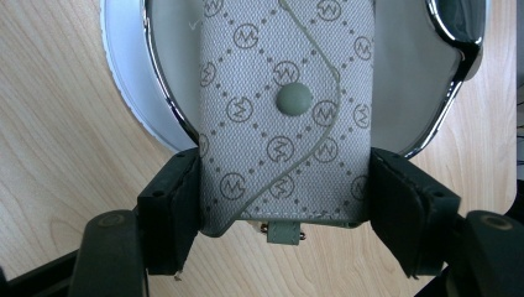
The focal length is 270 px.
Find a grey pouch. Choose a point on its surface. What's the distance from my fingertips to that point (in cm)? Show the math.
Where the fingertips would meet: pixel (282, 164), depth ≈ 11.2 cm
Grey pouch: pixel (287, 111), depth ≈ 8.2 cm
Ahead = object depth - fingertip depth = 8.2 - 11.2 = -3.0 cm
Right of the fingertips ≈ -0.1 cm
Down from the fingertips ≈ -1.8 cm
Distance = √(ahead² + right² + down²) = √((-3.0)² + (-0.1)² + (-1.8)²) = 3.5 cm
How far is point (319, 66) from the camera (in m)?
0.083
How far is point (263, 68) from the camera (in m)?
0.083
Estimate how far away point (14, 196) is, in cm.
14.5
